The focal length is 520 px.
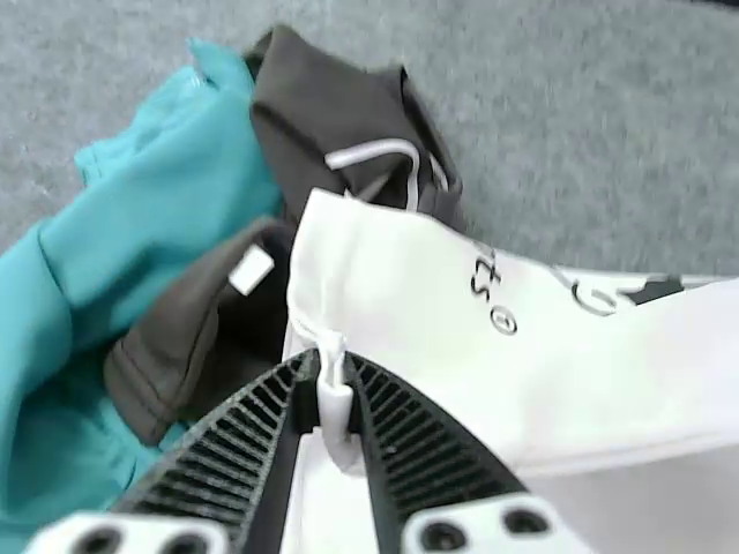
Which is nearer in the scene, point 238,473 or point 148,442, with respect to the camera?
point 238,473

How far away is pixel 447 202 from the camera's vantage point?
0.233 m

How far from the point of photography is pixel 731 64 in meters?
0.285

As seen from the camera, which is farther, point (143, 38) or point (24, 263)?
point (143, 38)

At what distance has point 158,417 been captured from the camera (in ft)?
0.592

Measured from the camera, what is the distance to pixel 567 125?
273mm

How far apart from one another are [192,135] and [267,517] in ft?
0.530

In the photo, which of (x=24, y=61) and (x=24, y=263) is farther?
(x=24, y=61)

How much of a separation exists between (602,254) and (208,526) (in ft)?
0.744

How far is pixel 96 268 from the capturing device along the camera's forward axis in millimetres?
198

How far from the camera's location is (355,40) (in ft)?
0.967

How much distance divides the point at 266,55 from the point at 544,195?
5.76 inches

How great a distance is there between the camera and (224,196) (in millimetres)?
210

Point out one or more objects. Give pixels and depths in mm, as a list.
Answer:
- teal shirt (127, 242): 200 mm
- dark grey shirt (323, 115): 211 mm

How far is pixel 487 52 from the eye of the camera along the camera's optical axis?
0.290 meters

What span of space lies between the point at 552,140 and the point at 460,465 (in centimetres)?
22.4

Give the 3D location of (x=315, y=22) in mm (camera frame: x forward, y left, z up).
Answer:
(300, 23, 142)

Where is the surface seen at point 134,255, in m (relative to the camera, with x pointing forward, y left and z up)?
(0.201, 0.084, 0.006)
